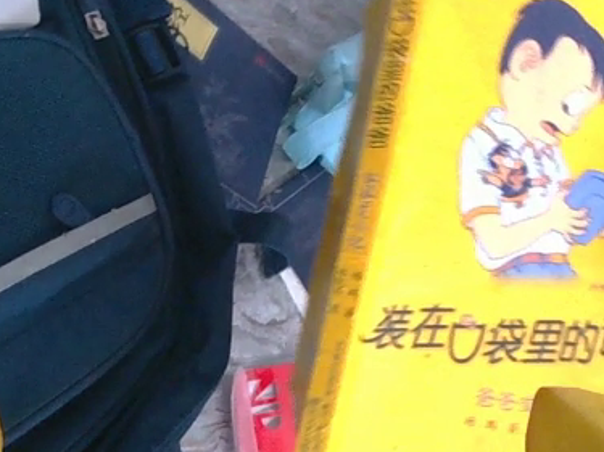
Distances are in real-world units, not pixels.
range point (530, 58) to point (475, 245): 0.069 meters
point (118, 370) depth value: 0.282 meters
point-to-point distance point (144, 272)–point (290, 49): 0.301 meters
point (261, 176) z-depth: 0.454 meters
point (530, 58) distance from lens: 0.224 meters
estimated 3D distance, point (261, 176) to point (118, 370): 0.206 meters
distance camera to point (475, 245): 0.220 meters
